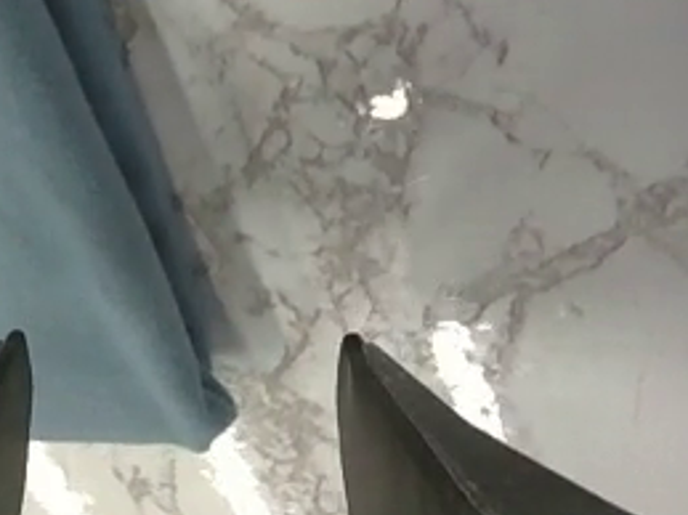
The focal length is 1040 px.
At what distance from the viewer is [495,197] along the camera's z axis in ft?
0.48

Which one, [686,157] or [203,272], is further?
[203,272]

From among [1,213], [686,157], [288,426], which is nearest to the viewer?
[686,157]

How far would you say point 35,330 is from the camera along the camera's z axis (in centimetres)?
17.1

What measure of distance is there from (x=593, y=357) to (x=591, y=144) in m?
0.04

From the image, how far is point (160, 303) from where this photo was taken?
16.3 centimetres

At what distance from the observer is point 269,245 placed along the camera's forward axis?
0.17 m

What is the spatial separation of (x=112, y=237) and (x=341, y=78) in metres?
0.04

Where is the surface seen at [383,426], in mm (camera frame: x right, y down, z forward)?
(4, 19, 118)

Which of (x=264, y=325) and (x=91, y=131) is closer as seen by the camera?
(x=91, y=131)

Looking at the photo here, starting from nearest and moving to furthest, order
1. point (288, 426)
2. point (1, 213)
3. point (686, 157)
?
point (686, 157)
point (1, 213)
point (288, 426)

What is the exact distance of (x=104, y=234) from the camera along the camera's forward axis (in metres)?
0.15

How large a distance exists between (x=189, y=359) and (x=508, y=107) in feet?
0.22

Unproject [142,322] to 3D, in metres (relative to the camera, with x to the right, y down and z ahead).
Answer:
(-0.032, 0.010, 0.163)

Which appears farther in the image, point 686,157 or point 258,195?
point 258,195

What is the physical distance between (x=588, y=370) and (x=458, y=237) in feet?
0.09

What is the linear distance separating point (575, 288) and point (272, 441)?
6.8cm

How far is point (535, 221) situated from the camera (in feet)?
0.49

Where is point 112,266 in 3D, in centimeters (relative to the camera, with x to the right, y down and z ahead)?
(-3.6, 0.1, 15.7)

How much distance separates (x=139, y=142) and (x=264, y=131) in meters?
0.02

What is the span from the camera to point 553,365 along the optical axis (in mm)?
163

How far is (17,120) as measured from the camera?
14.5 cm

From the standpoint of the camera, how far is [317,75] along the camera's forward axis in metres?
0.14
